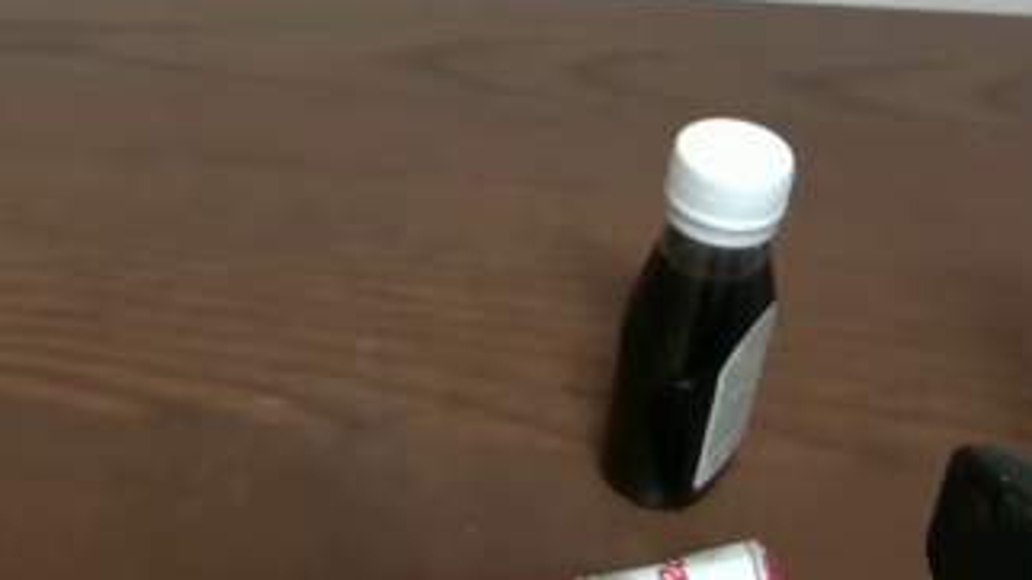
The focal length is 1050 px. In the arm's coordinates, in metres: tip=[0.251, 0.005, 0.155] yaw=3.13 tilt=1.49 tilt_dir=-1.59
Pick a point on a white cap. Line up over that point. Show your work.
White cap: at (732, 161)
Going straight down, the gripper lands: below the picture
Error right in the picture ~ 0.080 m
Error up in the picture ~ 0.153 m
Picture right, in the arm's axes = (cos(yaw), sin(yaw)) = (cos(3.13), sin(3.13)) = (-1.000, 0.012)
Picture up, in the arm's axes = (-sin(yaw), cos(yaw)) = (-0.012, -1.000)
Move = error right * picture right + error up * picture up = 0.080 * (-1.000, 0.012) + 0.153 * (-0.012, -1.000) = (-0.082, -0.152) m
Goal = tip + move = (0.251, 0.005) + (-0.082, -0.152) = (0.169, -0.147) m
Length of the move = sqrt((-0.082)**2 + (-0.152)**2) = 0.173 m
Lined up already (within 0.02 m)? 0.173 >= 0.02, so no
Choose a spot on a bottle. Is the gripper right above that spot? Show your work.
Bottle: at (703, 306)
Going straight down, the gripper lands: below the picture
Error right in the picture ~ 0.078 m
Error up in the picture ~ 0.144 m
Picture right, in the arm's axes = (cos(yaw), sin(yaw)) = (cos(3.13), sin(3.13)) = (-1.000, 0.012)
Picture up, in the arm's axes = (-sin(yaw), cos(yaw)) = (-0.012, -1.000)
Move = error right * picture right + error up * picture up = 0.078 * (-1.000, 0.012) + 0.144 * (-0.012, -1.000) = (-0.080, -0.143) m
Goal = tip + move = (0.251, 0.005) + (-0.080, -0.143) = (0.171, -0.138) m
Length of the move = sqrt((-0.080)**2 + (-0.143)**2) = 0.164 m
Lined up (within 0.02 m)? 0.164 >= 0.02, so no
